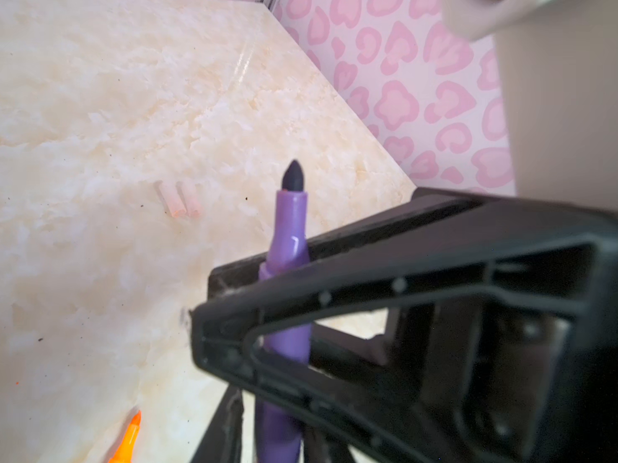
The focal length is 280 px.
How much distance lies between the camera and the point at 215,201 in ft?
1.031

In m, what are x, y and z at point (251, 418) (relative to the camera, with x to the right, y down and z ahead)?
(-0.051, 0.150, 0.235)

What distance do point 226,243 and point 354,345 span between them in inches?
8.98

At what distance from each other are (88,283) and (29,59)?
25.0 centimetres

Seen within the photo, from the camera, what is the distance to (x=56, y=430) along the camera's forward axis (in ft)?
0.536

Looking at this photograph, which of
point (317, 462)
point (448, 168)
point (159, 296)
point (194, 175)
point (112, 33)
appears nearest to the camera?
point (317, 462)

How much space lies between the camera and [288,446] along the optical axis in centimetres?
8.0

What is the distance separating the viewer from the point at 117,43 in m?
0.342

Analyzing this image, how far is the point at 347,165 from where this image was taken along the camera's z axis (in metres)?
0.495

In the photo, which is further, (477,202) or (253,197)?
(253,197)

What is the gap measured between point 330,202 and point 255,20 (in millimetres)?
410

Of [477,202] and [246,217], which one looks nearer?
[477,202]

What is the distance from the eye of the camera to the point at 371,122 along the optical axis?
0.651 m

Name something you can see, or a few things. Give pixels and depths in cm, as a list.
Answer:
- purple pen (290, 232): 7.0 cm

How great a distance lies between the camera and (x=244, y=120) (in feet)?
1.330

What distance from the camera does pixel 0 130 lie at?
220 mm

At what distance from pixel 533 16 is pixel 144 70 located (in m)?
0.413

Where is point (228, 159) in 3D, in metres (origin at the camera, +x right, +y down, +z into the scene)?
(-0.106, -0.088, 0.355)
